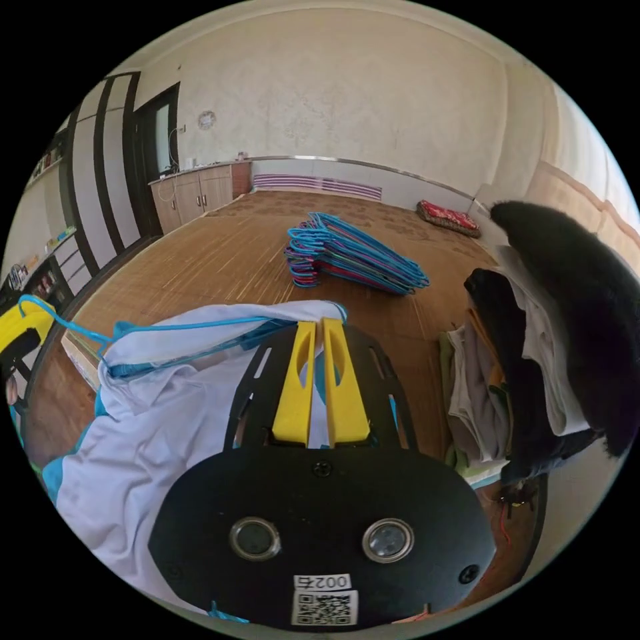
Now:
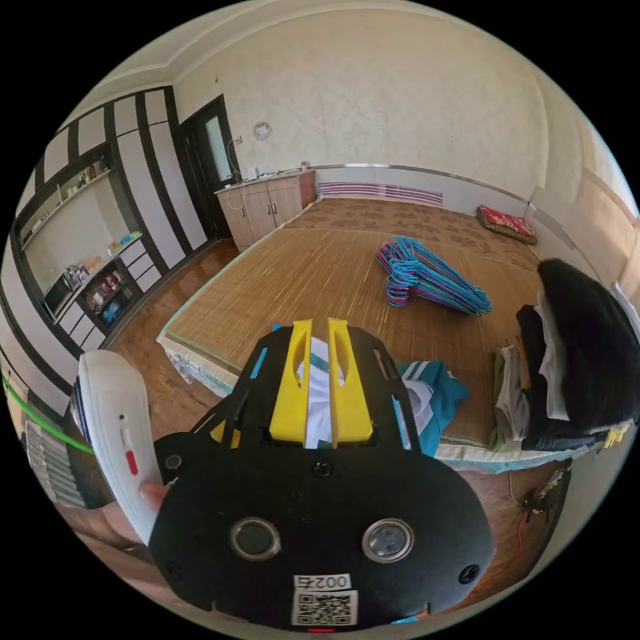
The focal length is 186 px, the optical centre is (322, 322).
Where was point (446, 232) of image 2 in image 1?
[381, 221]
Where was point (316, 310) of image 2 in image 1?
[201, 295]
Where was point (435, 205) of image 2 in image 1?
[373, 199]
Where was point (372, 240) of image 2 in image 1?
[292, 223]
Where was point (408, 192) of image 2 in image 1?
[346, 185]
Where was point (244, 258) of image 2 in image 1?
[153, 247]
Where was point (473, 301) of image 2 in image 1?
[402, 272]
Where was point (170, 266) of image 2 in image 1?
[100, 266]
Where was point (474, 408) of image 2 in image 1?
[414, 419]
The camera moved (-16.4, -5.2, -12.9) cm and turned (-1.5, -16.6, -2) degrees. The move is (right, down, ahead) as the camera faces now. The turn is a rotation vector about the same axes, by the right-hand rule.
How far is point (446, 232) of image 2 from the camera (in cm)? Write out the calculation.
Same point in image 1: (381, 221)
Lens distortion: too large to triangulate
Depth ~ 107.0 cm
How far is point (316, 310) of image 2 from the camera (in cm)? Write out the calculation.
Same point in image 1: (201, 295)
Lens distortion: too large to triangulate
Depth ~ 64.7 cm
